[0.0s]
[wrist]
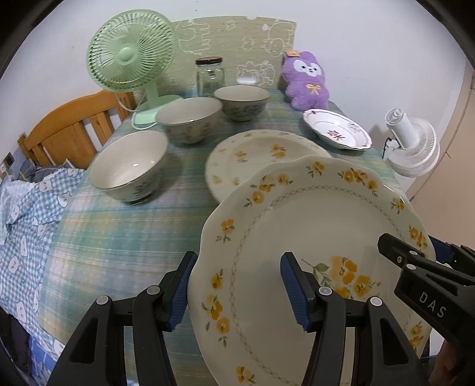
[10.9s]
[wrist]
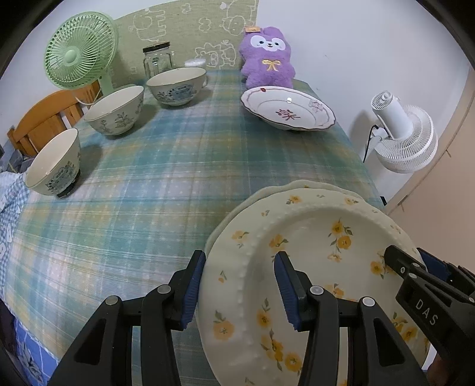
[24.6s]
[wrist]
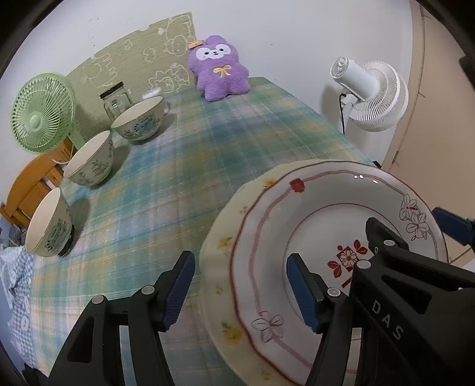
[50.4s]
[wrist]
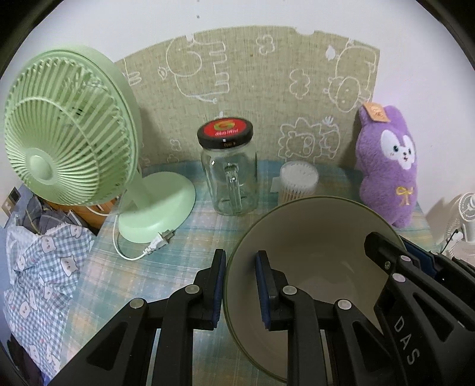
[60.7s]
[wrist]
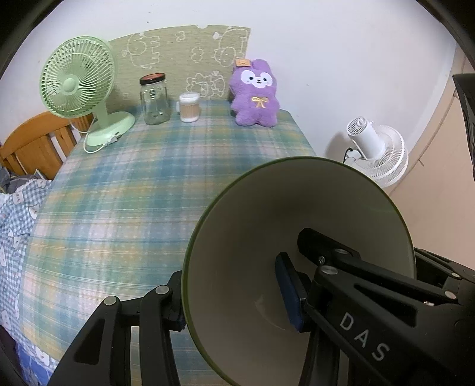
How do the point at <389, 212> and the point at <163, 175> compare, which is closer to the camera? The point at <389, 212>.
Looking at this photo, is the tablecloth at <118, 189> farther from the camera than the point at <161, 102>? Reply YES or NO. NO.
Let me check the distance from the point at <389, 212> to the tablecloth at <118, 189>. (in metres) 0.387 meters.
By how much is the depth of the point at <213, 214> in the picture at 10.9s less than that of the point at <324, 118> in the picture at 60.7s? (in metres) 0.422 meters.
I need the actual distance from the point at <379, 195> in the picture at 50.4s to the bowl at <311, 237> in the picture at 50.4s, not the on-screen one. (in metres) 0.186 meters.
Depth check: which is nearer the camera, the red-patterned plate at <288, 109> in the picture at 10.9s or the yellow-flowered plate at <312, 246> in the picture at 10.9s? The yellow-flowered plate.
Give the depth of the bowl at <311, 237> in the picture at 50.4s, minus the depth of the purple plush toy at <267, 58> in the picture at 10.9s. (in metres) -0.182 meters.
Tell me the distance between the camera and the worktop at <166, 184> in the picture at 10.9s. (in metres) 0.212 meters.
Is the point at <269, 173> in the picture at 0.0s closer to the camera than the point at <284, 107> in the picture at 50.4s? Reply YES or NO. YES.
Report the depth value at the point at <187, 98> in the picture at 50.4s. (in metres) 0.279 meters.
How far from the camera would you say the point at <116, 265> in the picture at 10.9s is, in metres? 0.155 meters.
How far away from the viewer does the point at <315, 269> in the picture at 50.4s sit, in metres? 0.142 meters.
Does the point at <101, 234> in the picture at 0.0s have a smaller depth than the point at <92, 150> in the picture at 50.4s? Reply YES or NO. NO.
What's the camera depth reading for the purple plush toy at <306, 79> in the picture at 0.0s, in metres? 0.390 meters.
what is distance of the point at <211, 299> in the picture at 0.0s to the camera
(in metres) 0.094 meters.
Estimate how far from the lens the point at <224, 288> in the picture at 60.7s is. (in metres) 0.091 meters.
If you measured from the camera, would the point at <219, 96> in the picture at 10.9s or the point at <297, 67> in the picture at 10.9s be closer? The point at <219, 96> in the picture at 10.9s.
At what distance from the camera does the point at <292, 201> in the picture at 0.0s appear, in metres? 0.144 meters.
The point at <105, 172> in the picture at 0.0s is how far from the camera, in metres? 0.215 meters.
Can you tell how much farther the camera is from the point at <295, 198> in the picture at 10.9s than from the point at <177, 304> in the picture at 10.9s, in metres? 0.074 meters.
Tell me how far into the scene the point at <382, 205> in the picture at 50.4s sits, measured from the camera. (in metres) 0.224 meters.
